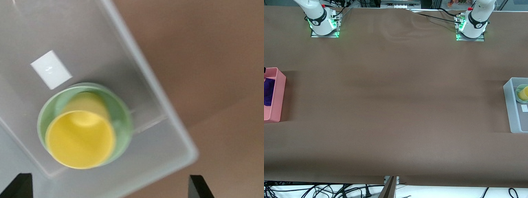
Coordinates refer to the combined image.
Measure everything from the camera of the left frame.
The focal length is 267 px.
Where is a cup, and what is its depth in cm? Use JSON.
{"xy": [79, 139], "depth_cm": 33.1}
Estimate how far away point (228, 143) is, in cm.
41.9
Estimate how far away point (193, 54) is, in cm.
36.6
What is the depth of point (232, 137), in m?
0.416
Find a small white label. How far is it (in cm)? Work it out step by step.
Pixel: (51, 69)
Edge pixels: (41, 56), (60, 83)
Apparent size = √((60 − 41)² + (83 − 56)²) = 33 px
Physical size ≈ 4.4 cm
Depth = focal length × physical size ÷ apparent size = 267 × 4.4 ÷ 33 = 35.6 cm
